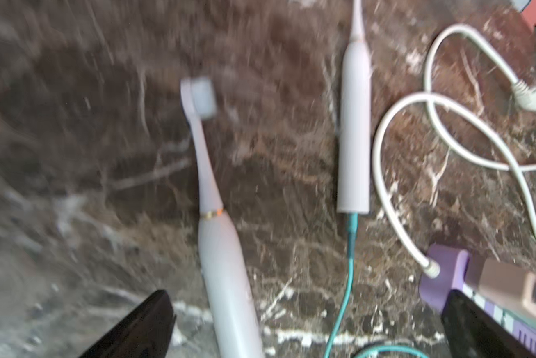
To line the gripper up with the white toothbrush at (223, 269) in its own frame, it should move 4.8 cm to the left and 4.5 cm down.
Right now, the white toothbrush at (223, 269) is 8.4 cm from the gripper tips.
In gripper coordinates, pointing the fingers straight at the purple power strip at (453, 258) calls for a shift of 12.9 cm to the right and 10.2 cm down.
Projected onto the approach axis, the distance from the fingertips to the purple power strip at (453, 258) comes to 11.2 cm.
